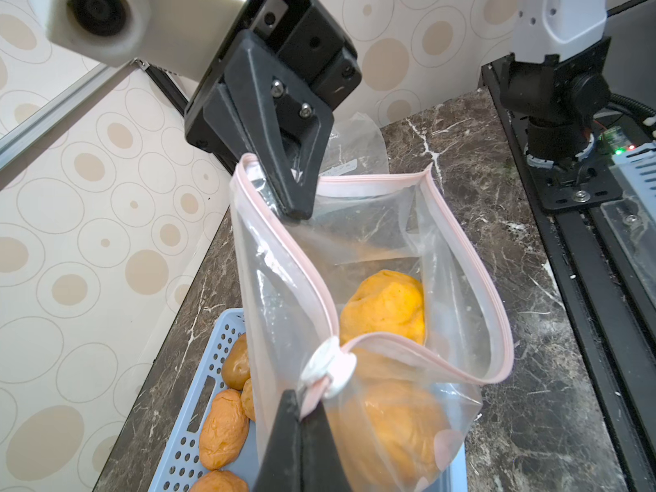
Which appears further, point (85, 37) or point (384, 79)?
point (384, 79)

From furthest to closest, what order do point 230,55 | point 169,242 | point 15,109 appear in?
point 169,242, point 15,109, point 230,55

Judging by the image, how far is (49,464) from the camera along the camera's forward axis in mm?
436

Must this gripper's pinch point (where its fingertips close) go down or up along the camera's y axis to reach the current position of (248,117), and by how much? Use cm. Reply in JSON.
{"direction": "up", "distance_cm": 10.9}

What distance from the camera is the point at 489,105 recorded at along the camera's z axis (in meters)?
0.55

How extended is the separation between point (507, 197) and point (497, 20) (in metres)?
0.39

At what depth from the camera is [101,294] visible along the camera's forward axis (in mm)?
543

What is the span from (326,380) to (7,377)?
65.2cm

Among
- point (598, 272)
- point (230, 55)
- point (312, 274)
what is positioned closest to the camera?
point (312, 274)

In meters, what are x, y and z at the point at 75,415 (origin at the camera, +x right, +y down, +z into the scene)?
(-0.480, 0.302, 0.476)

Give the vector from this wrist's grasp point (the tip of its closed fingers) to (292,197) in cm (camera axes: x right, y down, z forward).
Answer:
(-0.8, -7.2, 3.6)

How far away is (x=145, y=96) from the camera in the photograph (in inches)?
27.29

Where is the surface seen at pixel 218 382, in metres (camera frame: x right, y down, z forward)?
(-0.167, 0.192, 0.401)

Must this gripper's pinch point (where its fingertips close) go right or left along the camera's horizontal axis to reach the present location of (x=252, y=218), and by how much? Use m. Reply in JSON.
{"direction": "left", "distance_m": 0.019}

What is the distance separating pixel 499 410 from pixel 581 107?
0.30 m

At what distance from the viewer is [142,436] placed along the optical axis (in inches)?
18.59

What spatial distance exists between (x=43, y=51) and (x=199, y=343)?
2.116 feet

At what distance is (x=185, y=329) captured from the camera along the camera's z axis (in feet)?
1.95

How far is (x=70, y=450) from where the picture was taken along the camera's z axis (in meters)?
0.46

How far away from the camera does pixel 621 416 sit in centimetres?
25.5

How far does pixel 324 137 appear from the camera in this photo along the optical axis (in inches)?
6.42

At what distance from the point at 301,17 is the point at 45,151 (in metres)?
0.65

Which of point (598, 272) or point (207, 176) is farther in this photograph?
point (207, 176)

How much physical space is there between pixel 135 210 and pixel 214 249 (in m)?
0.21

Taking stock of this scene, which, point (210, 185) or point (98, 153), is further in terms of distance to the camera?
point (210, 185)

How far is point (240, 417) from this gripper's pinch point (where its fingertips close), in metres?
0.34

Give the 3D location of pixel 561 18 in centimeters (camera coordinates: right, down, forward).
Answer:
(21.6, -20.0, 28.1)
